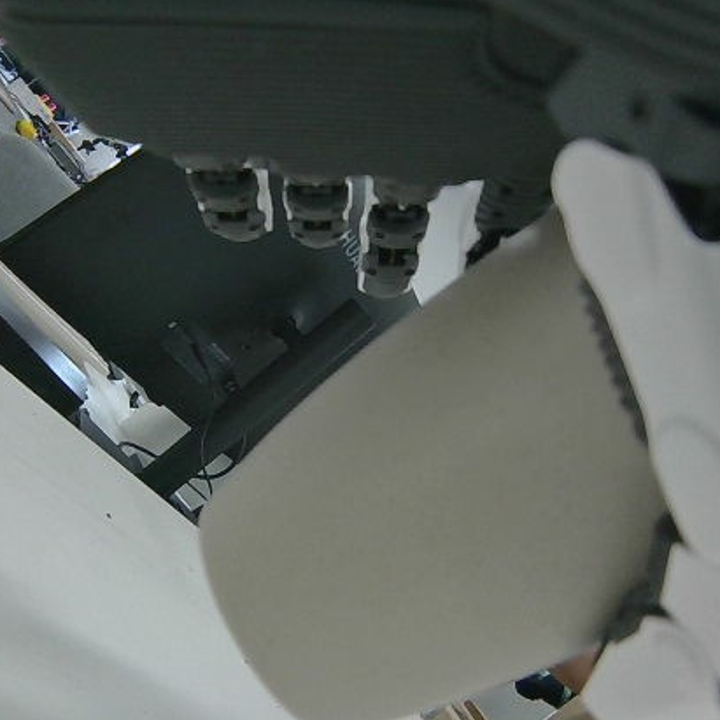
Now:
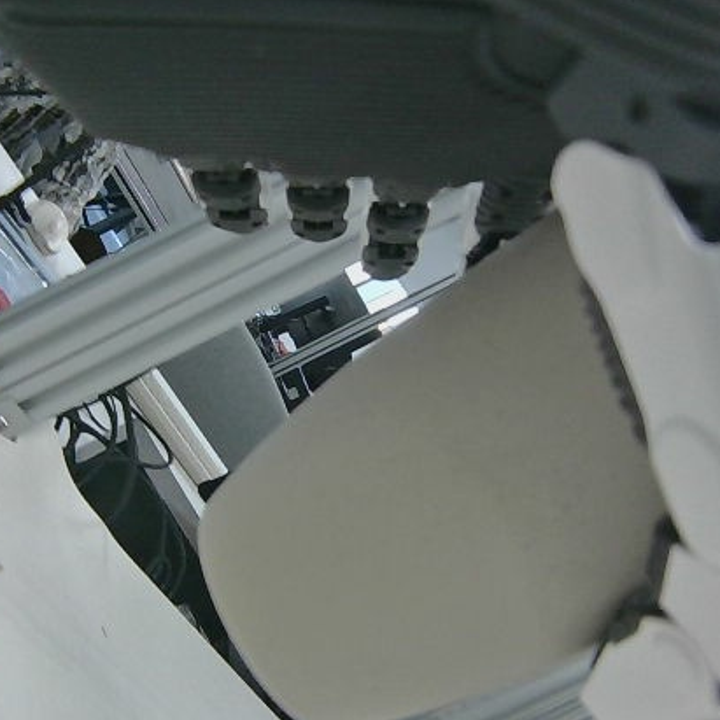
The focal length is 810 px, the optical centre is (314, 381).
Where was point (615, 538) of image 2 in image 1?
moved
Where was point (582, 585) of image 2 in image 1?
moved
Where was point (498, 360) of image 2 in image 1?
moved
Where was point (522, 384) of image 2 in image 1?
moved
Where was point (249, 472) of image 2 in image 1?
moved
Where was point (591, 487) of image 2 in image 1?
moved
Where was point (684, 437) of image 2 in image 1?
on the gripper
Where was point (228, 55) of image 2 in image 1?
on the gripper
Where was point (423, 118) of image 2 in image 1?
on the gripper
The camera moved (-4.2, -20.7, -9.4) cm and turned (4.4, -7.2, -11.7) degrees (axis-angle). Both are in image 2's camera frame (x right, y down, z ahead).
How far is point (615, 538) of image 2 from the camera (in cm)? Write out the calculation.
Match in image 1: it moved, so can't triangulate
Depth ≈ 11.3 cm
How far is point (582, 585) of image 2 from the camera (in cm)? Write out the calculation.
Match in image 1: it moved, so can't triangulate
Depth ≈ 11.5 cm
